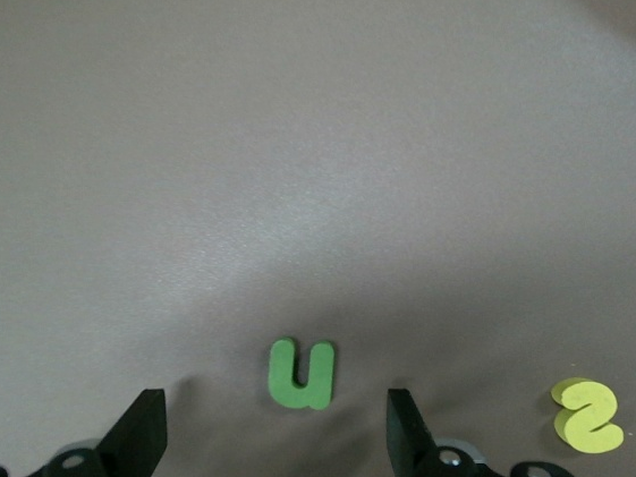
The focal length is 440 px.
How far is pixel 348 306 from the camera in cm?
17.0

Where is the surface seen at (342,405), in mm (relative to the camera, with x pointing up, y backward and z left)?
(-63, -166, -9)

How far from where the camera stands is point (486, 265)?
0.170 m

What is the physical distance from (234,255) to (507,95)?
0.413ft

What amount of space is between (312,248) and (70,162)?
10.5 cm

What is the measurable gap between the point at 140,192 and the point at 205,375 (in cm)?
7.7

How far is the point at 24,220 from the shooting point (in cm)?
17.4

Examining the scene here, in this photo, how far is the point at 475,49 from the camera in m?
0.178

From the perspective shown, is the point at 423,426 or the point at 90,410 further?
the point at 90,410

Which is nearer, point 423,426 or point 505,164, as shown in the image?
point 423,426

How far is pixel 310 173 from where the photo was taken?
0.174 meters

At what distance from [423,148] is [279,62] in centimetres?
6.8

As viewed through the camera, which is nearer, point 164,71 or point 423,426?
point 423,426

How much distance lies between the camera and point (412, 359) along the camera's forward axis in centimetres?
16.8

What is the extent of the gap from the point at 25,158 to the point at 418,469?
0.185 m

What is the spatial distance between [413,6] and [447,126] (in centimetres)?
5.3

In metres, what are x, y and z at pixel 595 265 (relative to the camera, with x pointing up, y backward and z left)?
(-0.010, -0.170, -0.106)

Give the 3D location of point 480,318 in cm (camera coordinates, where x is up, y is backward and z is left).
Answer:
(-3.1, -16.9, -6.1)

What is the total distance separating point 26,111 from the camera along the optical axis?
7.03 inches

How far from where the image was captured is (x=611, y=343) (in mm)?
167

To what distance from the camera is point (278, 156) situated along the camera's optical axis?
0.575 feet
